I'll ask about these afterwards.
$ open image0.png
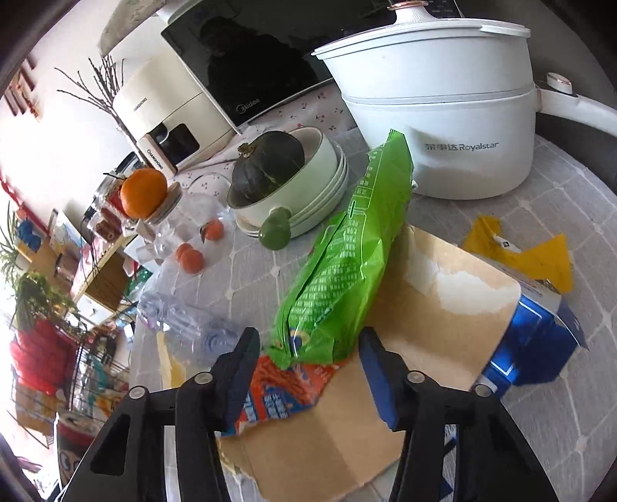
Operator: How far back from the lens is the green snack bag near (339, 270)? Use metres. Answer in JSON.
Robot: {"answer_m": 0.124}
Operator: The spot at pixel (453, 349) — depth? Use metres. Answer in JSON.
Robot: {"answer_m": 0.095}
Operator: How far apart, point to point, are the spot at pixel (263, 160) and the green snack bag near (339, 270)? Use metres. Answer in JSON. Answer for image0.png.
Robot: {"answer_m": 0.184}
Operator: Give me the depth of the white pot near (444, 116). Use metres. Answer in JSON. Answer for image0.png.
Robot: {"answer_m": 0.127}
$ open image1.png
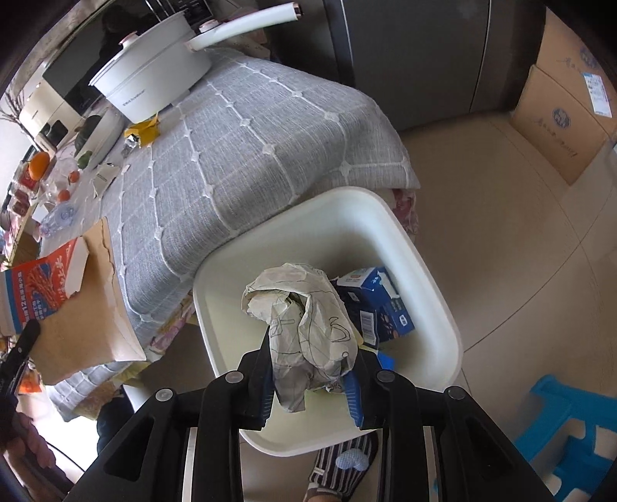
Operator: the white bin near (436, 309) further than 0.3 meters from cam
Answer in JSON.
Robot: {"answer": false}
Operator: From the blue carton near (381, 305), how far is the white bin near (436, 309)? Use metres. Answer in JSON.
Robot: {"answer_m": 0.102}
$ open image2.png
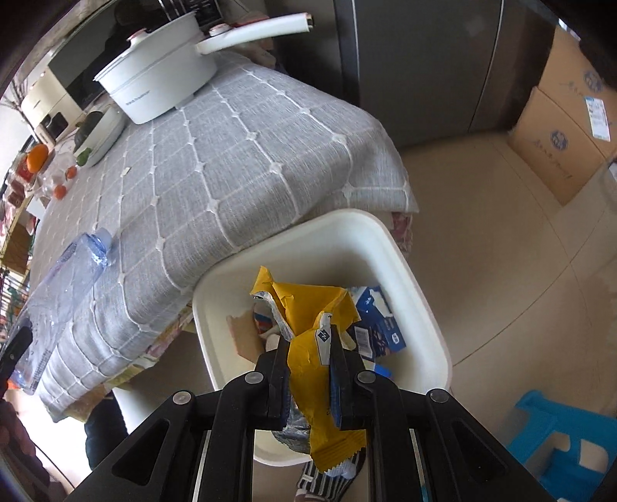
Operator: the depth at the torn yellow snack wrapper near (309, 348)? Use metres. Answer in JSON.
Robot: {"answer_m": 0.096}
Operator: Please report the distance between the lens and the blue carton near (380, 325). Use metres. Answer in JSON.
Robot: {"answer_m": 0.289}
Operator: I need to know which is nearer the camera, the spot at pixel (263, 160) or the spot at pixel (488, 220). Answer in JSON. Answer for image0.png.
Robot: {"answer": "spot at pixel (488, 220)"}
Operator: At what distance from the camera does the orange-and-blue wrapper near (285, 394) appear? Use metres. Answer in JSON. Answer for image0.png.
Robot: {"answer_m": 0.151}
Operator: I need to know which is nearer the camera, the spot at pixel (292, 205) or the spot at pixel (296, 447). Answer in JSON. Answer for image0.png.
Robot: {"answer": "spot at pixel (296, 447)"}
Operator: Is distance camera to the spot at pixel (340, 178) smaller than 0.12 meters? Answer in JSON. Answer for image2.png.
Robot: {"answer": false}
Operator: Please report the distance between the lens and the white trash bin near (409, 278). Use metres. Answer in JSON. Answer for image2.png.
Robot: {"answer_m": 0.213}
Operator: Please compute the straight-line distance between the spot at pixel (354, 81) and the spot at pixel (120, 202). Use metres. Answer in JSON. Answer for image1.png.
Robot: {"answer_m": 0.460}
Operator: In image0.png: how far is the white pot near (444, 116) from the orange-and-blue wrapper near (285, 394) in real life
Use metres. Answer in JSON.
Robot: {"answer_m": 0.234}
